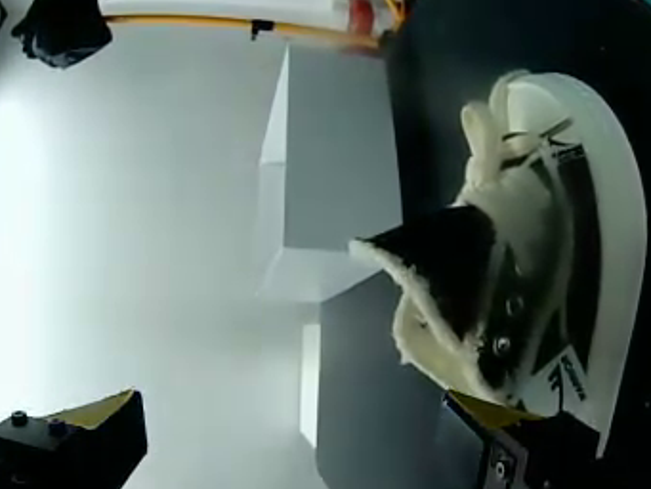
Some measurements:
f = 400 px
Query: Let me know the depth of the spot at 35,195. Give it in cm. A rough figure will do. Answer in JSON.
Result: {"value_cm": 148}
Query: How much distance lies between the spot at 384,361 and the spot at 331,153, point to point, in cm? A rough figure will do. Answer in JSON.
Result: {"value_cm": 26}
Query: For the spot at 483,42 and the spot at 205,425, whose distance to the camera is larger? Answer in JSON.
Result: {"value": "spot at 205,425"}
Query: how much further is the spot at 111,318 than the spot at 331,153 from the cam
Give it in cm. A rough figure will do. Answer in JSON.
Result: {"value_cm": 102}
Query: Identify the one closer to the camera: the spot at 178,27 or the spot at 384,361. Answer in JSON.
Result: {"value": "spot at 384,361"}
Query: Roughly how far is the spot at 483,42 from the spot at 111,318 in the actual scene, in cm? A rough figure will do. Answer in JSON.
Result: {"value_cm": 163}
